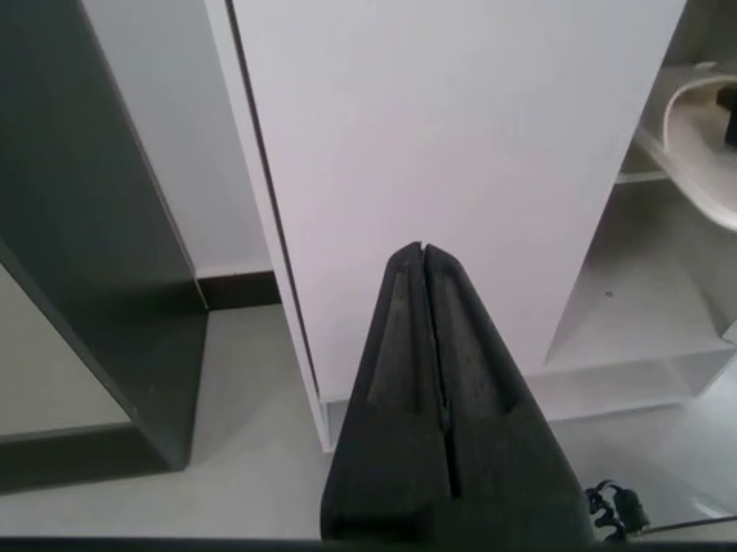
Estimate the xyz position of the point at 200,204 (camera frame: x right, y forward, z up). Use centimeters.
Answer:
(-21.6, 65.6, 9.2)

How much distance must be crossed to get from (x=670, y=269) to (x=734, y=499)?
28.4 centimetres

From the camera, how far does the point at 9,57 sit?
36.5cm

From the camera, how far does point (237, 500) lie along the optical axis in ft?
1.927

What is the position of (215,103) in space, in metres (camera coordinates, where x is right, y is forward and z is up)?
(-0.169, 0.564, 0.192)

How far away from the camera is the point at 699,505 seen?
575 mm

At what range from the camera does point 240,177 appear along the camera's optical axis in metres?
0.635

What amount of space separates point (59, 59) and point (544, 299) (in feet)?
1.545

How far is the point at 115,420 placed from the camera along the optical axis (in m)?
0.507

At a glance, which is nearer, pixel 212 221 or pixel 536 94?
pixel 536 94

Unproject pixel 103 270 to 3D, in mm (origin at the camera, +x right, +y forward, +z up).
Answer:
(-246, 472, 5)

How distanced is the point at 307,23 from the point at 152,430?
0.448 metres

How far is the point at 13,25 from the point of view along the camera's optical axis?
0.372 meters

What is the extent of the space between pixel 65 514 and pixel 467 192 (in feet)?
1.903

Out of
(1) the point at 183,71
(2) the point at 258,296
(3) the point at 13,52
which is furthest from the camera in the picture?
(2) the point at 258,296

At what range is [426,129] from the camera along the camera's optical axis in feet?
1.034

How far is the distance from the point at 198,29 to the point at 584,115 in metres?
0.387

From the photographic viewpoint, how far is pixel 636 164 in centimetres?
44.4

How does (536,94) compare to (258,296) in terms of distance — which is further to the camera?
(258,296)

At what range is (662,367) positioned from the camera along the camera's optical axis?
65.3 cm

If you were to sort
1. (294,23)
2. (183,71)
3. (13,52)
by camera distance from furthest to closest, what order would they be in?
1. (183,71)
2. (13,52)
3. (294,23)

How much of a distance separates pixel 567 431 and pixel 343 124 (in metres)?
0.521

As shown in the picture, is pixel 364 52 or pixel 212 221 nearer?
pixel 364 52
